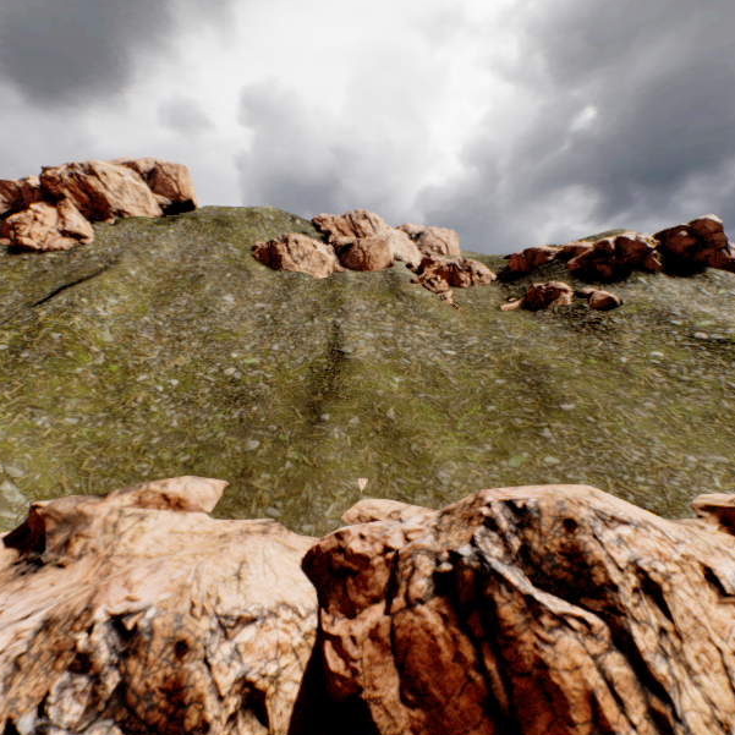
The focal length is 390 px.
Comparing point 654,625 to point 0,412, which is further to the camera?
point 0,412

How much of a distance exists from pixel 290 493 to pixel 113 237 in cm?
6662

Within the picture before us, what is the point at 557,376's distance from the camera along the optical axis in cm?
3811

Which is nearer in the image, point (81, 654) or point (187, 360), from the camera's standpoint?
point (81, 654)

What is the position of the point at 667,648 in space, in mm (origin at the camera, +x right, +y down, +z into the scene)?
(10975, 10295, 14126)

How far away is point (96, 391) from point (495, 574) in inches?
1573

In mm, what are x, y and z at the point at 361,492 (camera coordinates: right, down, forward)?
(-395, 8791, 27492)

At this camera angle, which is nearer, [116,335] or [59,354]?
[59,354]

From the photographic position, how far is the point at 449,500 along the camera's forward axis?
25920mm

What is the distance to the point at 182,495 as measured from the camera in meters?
26.8

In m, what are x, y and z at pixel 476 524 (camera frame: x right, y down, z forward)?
(4.97, 7.12, 17.68)

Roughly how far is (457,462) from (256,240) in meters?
65.5

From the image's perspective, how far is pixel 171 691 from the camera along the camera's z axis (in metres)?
14.0

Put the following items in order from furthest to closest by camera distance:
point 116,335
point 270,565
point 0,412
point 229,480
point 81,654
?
point 116,335 > point 0,412 > point 229,480 > point 270,565 > point 81,654

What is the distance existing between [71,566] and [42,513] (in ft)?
17.4

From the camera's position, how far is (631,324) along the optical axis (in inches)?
1746

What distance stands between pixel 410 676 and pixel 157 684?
9.21 meters

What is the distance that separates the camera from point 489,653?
46.6ft

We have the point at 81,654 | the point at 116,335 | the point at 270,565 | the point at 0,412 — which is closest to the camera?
the point at 81,654

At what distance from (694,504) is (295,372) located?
3416 centimetres

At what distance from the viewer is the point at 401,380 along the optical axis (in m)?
39.4

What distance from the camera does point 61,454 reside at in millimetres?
31436

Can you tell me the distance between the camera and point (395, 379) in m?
39.4
